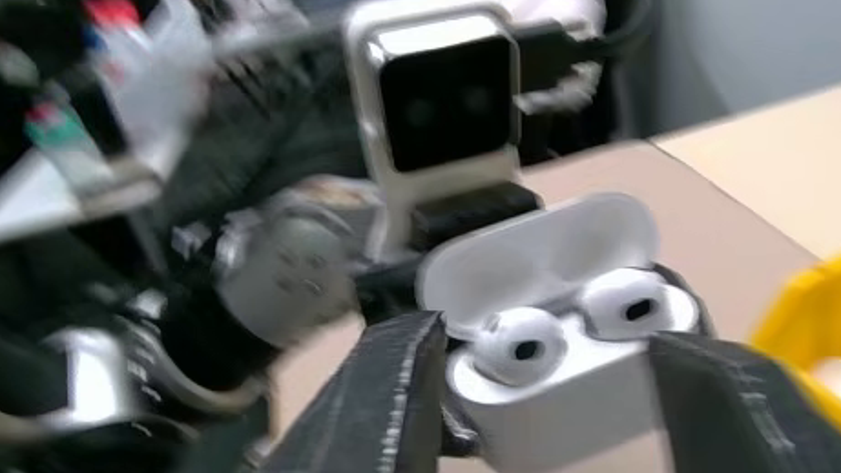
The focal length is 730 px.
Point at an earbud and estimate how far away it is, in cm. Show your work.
Pixel: (522, 344)
Endpoints: (484, 328), (557, 365)
Apparent size = √((557 − 484)² + (365 − 328)²) = 82 px
Real size ≈ 1.5 cm
Depth = focal length × real size / apparent size = 730 × 1.5 / 82 = 13.4 cm
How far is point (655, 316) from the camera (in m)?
0.140
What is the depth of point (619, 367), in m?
0.137
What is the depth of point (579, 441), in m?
0.144
